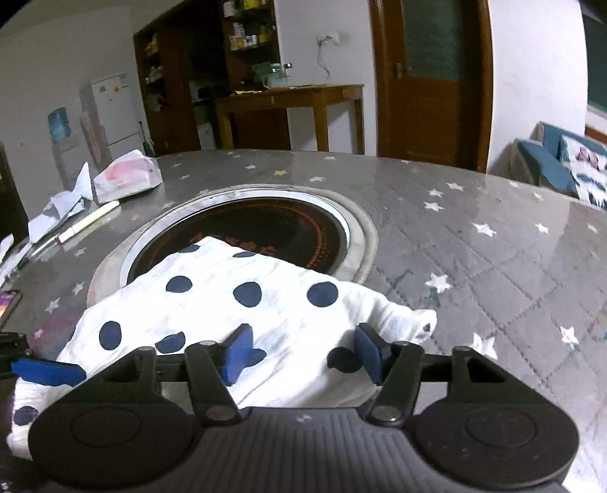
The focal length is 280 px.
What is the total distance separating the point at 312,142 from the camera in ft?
7.484

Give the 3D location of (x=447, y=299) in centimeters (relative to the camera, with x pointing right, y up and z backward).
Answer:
(10.9, -2.8, -19.1)

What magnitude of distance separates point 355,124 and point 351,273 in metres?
2.123

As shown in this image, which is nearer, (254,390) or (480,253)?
(254,390)

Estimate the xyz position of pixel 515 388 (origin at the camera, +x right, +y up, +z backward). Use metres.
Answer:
(0.056, -0.034, -0.053)

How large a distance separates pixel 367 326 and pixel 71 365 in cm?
18.9

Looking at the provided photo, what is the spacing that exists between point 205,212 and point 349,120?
201.5 cm

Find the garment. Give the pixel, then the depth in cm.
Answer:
(227, 303), 17.8 cm

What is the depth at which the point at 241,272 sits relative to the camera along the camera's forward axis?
0.656 feet

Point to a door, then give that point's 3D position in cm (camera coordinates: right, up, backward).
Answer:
[428,76], at (96.0, 142.0, -164.8)

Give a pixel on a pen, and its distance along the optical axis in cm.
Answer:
[87,222], 38.4 cm

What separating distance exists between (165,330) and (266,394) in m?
0.072

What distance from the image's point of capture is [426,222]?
282 mm

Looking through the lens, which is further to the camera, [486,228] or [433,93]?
[433,93]

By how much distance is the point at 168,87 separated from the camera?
8.885ft

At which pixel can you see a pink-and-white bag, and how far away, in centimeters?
(126, 178), 41.6 centimeters

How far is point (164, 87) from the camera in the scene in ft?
9.029

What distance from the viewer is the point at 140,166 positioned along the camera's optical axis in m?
0.422

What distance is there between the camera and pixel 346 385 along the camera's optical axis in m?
0.126

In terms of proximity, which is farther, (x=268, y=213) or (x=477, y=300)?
(x=268, y=213)

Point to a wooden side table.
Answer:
(288,99)

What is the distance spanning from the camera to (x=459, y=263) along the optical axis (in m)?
0.222

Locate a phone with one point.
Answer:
(7,303)
